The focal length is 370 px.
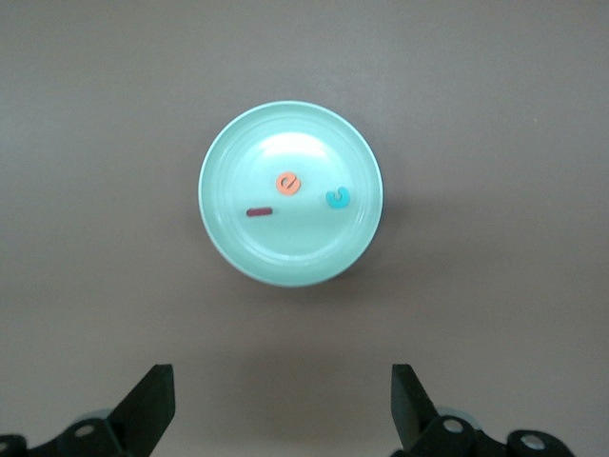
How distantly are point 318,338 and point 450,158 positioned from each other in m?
0.26

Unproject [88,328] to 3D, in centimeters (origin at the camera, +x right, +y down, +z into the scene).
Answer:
(-28.4, 12.5, 47.4)

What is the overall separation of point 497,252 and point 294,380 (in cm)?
29.0

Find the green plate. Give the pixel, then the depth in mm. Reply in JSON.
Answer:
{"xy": [285, 262], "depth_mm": 424}

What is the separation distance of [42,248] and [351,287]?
384 mm

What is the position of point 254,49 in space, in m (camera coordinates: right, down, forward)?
(-0.056, -0.194, 0.387)

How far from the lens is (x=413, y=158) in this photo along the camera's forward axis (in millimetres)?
400

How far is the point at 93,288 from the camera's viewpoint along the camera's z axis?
18.13 inches

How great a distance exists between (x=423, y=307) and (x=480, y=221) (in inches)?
4.63

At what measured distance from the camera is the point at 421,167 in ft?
1.32

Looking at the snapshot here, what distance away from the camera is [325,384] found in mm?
468

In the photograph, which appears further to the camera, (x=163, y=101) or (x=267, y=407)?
(x=267, y=407)

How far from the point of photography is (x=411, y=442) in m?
0.12

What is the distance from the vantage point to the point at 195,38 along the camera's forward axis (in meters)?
0.39

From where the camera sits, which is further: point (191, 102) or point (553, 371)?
point (553, 371)

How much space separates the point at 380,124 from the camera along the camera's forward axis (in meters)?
0.40

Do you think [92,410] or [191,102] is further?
[92,410]

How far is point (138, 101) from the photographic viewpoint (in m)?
0.41
